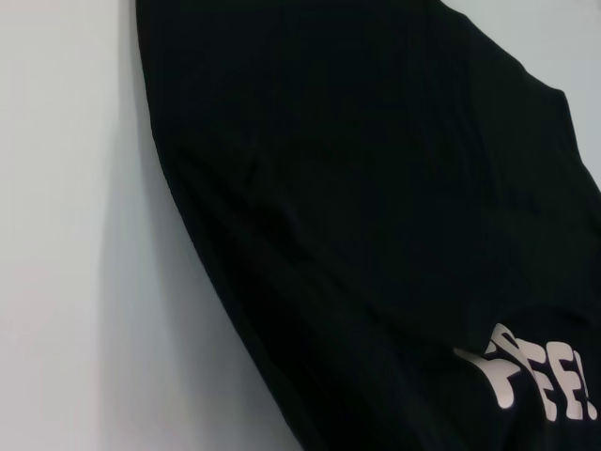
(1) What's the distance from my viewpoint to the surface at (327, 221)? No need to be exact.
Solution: About 31 cm.
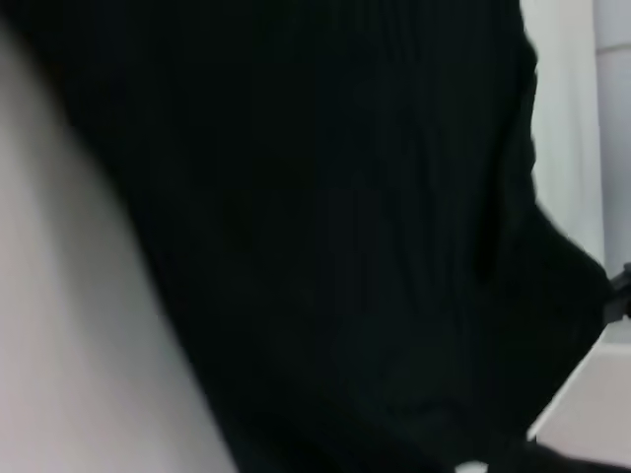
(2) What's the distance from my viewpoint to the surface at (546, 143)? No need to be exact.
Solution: About 62 cm.
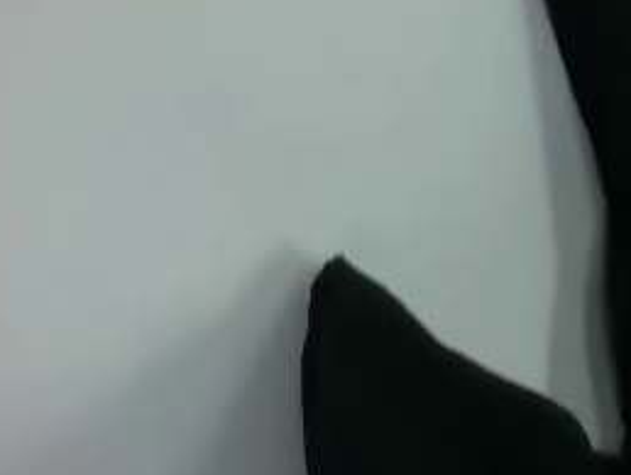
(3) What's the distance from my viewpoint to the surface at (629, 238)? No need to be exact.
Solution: About 36 cm.
